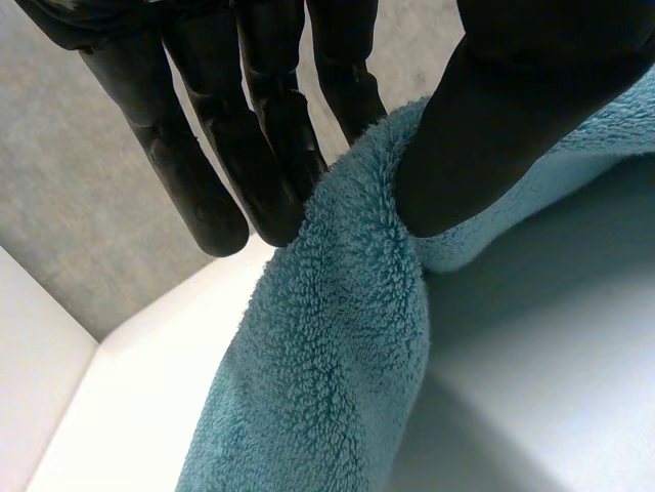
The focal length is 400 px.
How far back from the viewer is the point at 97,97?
0.64 meters

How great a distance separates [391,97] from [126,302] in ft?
2.06

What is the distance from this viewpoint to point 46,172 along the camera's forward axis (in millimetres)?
641

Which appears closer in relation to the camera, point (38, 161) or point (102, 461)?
point (102, 461)

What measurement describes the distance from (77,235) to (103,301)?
0.13 m

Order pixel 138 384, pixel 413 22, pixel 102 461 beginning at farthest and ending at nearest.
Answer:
pixel 413 22, pixel 138 384, pixel 102 461

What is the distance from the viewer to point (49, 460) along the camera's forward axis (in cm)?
45.8

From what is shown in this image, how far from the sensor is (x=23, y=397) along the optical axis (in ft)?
1.66

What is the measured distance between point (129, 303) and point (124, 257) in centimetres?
8.7

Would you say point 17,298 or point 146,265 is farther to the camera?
point 146,265

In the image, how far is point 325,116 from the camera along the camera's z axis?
2.457 ft

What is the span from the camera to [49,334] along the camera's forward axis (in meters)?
0.61

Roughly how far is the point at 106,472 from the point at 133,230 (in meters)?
0.42

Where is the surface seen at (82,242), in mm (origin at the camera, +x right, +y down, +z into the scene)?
(-420, -12, 681)

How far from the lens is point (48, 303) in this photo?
25.96 inches

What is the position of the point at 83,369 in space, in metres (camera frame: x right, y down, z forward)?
(-0.388, 0.190, 0.630)

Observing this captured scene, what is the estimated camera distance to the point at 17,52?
0.59 meters

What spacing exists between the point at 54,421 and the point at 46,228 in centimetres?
31.5

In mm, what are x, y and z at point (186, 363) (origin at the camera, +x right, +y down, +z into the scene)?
(-168, 135, 476)

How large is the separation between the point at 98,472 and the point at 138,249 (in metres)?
0.40

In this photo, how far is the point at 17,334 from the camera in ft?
1.84

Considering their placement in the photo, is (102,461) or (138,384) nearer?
(102,461)

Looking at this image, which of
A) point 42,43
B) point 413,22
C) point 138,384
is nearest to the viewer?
point 138,384
